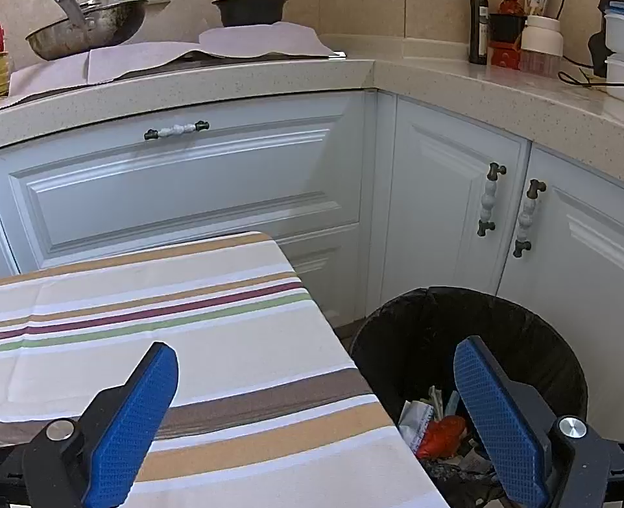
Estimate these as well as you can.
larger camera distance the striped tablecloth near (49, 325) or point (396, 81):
Point (396, 81)
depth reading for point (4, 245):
61.6 centimeters
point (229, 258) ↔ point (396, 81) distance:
48.1 centimeters
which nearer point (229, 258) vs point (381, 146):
Point (229, 258)
